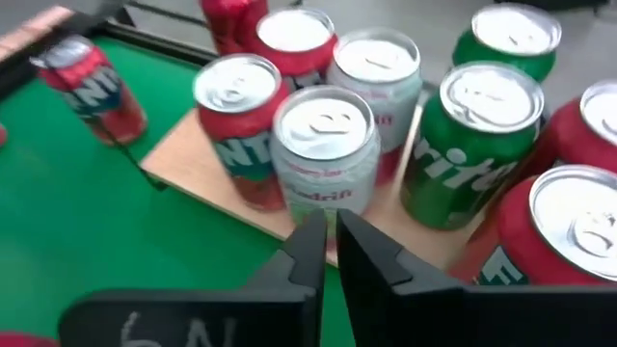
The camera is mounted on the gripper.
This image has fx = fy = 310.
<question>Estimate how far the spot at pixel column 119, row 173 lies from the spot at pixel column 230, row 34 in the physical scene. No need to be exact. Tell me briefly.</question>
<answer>That's roughly 22 centimeters.</answer>
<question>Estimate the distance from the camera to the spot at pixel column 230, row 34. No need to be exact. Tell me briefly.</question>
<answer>30 centimeters from the camera.</answer>
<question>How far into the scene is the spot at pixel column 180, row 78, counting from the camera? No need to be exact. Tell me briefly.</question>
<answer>Maybe 47 centimeters.</answer>
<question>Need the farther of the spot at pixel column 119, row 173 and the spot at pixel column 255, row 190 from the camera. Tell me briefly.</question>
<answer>The spot at pixel column 119, row 173 is farther.</answer>
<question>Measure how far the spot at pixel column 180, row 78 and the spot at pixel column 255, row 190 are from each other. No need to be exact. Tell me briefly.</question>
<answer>31 centimeters</answer>
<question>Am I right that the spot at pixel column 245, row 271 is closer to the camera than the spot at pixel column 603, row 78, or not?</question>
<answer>yes</answer>
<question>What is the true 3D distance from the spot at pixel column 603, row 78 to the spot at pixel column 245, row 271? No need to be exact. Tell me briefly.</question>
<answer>About 205 centimeters.</answer>
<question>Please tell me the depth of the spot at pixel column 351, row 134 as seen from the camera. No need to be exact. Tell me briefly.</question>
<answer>It's 17 centimeters away.</answer>
